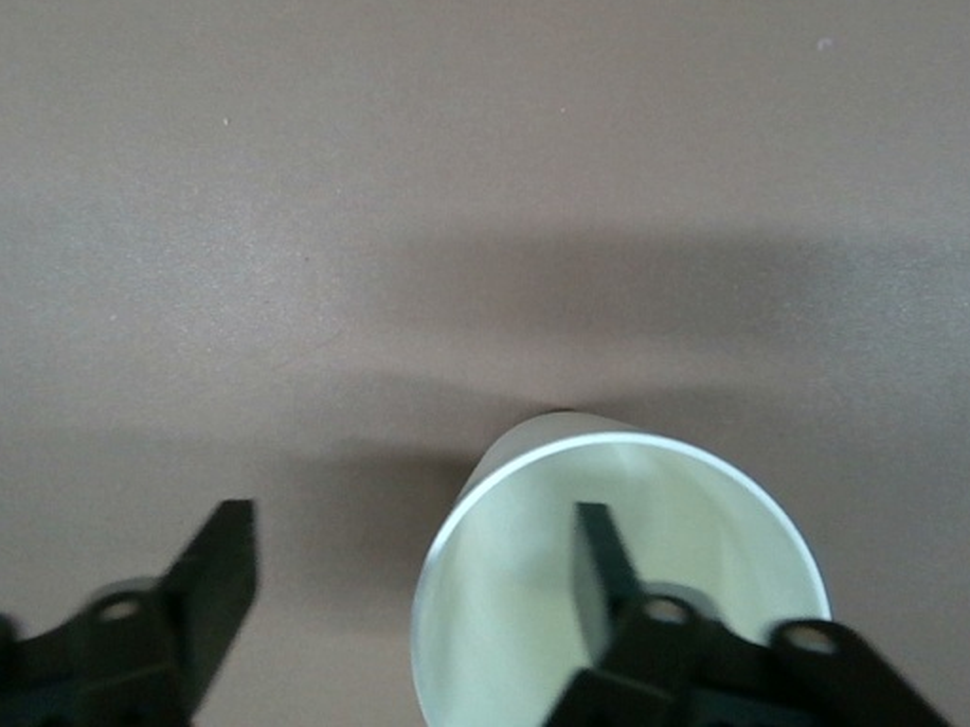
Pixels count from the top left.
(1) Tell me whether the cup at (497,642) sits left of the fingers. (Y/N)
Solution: N
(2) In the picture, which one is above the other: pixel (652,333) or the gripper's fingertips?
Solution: Pixel (652,333).
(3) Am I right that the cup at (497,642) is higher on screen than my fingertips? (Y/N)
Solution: N.
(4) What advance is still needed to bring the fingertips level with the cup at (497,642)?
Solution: Approx. 0.9 centimetres.
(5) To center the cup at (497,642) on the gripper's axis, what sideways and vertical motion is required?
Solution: Right by 2.0 centimetres, then down by 2.5 centimetres.
